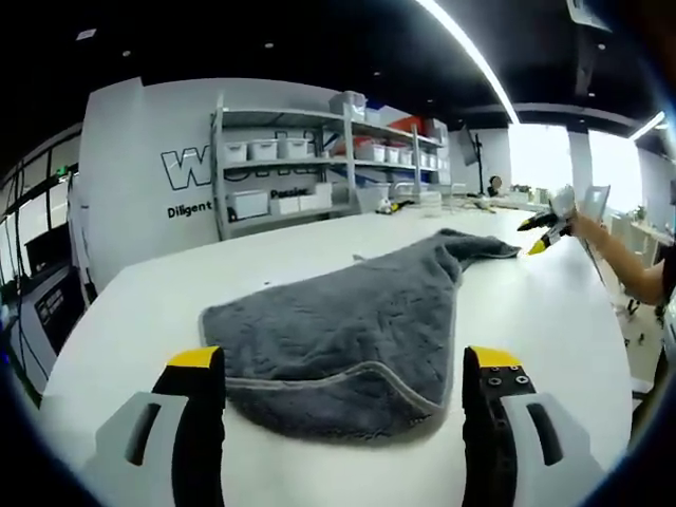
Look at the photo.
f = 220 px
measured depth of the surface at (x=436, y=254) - 41 centimetres
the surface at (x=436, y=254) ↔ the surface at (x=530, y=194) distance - 366 centimetres
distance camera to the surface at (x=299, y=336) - 24 centimetres
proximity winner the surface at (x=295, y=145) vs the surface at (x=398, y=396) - the surface at (x=398, y=396)
